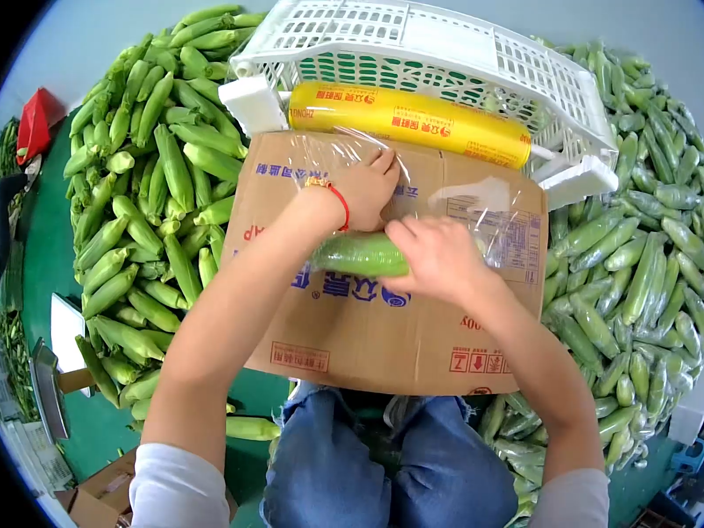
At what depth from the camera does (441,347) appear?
33.9 cm

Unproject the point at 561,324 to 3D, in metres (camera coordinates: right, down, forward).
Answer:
(0.488, 0.145, 0.487)

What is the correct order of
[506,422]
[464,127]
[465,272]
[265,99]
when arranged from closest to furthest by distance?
[465,272]
[265,99]
[464,127]
[506,422]

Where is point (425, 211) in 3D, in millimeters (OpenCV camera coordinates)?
(102, -74, 366)

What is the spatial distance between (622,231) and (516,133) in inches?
16.96

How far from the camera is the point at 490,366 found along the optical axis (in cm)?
33.4

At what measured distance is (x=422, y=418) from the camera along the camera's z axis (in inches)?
14.78

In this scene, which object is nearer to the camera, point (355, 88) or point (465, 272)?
point (465, 272)

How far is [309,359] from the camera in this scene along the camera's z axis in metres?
0.329

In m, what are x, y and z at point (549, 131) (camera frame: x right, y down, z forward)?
(0.369, -0.257, 0.368)

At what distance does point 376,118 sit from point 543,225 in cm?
32.1

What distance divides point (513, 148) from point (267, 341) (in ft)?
1.588

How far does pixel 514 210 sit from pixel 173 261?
27.60 inches

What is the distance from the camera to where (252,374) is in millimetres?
619

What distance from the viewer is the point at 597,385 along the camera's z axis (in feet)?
1.456

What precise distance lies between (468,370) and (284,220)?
1.001 ft

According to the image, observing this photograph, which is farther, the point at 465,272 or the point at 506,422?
the point at 506,422

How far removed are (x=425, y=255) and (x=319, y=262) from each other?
0.392 ft

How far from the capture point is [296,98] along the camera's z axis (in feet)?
1.246

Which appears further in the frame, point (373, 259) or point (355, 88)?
point (355, 88)

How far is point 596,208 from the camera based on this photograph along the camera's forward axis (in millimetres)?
483

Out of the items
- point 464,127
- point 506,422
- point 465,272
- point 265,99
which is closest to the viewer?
point 465,272

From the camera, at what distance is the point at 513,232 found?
359 mm
